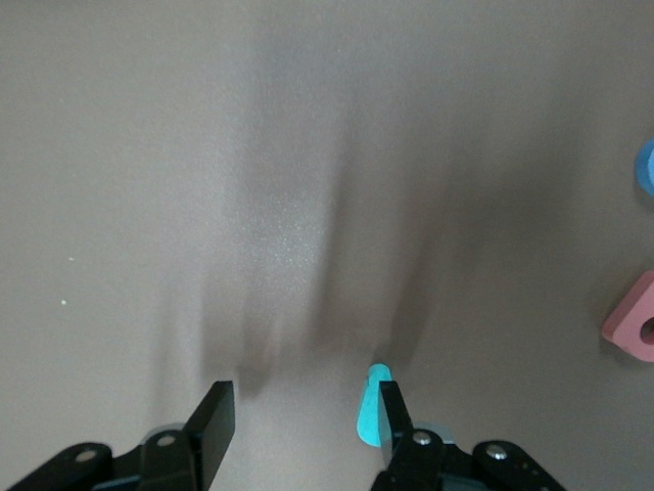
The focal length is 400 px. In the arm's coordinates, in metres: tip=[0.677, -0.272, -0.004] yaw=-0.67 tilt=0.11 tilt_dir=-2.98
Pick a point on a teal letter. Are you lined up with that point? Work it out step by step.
Teal letter: pixel (368, 409)
Spot straight below the gripper: (307, 392)
Offset right in the image: about 0.025 m
Offset up in the image: about -0.003 m
Image right, in the arm's axes = (cos(yaw), sin(yaw)) = (cos(-0.67), sin(-0.67)) = (0.784, -0.621)
Image up, in the arm's axes = (-sin(yaw), cos(yaw)) = (0.621, 0.784)
Move = offset right * image right + offset up * image up = 0.025 * (0.784, -0.621) + (-0.003) * (0.621, 0.784) = (0.018, -0.018) m
Target = tip + move = (0.677, -0.272) + (0.018, -0.018) = (0.695, -0.290) m
Length of the move = sqrt(0.018^2 + (-0.018)^2) = 0.025 m
Lined up (within 0.02 m)? 0.025 >= 0.02, so no
